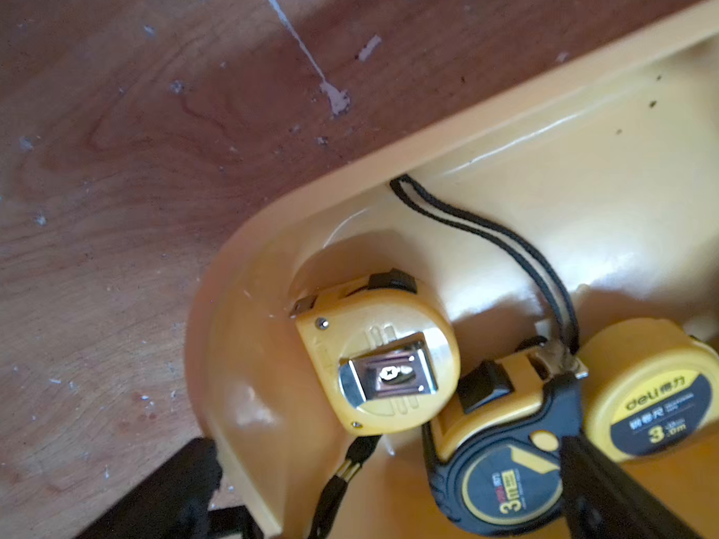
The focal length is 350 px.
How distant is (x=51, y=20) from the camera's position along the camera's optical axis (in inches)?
4.90

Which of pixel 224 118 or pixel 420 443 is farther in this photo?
pixel 420 443

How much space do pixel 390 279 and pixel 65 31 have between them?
0.459 feet

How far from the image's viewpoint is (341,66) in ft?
0.403

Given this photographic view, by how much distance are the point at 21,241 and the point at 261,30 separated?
0.421 ft

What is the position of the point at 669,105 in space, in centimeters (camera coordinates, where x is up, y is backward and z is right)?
(5.6, -11.8, 11.3)

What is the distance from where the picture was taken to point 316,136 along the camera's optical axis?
0.131 meters

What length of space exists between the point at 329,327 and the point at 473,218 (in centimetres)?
6.8

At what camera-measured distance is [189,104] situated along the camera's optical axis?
0.130 meters

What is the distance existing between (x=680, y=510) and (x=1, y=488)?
0.314m

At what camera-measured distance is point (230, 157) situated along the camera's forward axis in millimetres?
136

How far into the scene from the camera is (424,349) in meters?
0.118

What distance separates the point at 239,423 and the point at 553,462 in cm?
11.0

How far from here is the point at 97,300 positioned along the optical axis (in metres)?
0.159

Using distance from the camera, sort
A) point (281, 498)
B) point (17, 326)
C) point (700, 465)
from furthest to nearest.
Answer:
point (17, 326)
point (700, 465)
point (281, 498)

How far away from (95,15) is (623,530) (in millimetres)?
202

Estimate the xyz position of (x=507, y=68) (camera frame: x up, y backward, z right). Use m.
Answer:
(0.067, -0.119, 0.053)

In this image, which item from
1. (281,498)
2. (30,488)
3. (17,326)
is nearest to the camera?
(281,498)

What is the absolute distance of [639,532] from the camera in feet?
0.210

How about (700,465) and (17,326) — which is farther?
(17,326)

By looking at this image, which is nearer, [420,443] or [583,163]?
[583,163]

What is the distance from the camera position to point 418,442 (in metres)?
0.169

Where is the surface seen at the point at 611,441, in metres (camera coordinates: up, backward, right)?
(-0.061, -0.129, 0.096)
